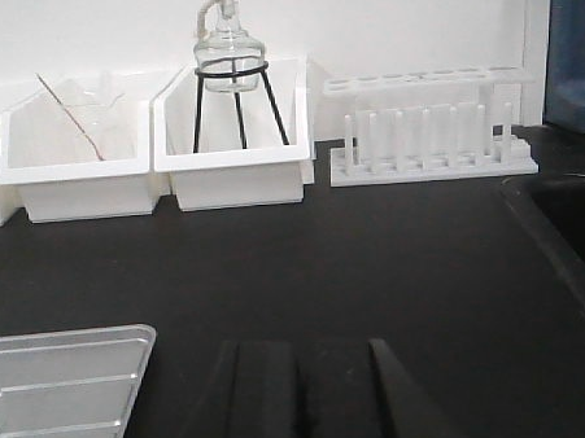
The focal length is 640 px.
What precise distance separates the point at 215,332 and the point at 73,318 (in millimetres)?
122

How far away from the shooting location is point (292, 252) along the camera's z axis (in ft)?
1.88

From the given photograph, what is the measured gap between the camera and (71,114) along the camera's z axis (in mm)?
763

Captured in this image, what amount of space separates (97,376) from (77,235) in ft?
0.85

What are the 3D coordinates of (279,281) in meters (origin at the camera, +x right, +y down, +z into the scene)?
(-0.011, 0.052, 0.526)

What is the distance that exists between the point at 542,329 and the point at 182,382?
9.59 inches

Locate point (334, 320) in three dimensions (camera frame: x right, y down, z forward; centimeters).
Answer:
(3.0, 7.5, 46.8)

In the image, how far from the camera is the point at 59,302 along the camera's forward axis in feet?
1.75

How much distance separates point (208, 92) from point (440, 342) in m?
0.42

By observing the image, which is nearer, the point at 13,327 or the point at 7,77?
the point at 13,327

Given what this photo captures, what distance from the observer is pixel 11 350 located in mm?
462

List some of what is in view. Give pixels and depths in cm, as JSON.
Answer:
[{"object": "silver tray", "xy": [46, 414], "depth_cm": 39.5}]

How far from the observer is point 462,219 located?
23.61 inches

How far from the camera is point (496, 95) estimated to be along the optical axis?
28.25 inches

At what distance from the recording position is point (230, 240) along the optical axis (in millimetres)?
608

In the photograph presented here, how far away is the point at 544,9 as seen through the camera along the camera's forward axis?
0.78 metres

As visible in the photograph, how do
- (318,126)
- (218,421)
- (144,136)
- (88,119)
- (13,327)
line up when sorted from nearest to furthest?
(218,421) → (13,327) → (144,136) → (88,119) → (318,126)

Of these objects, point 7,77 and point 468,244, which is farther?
point 7,77
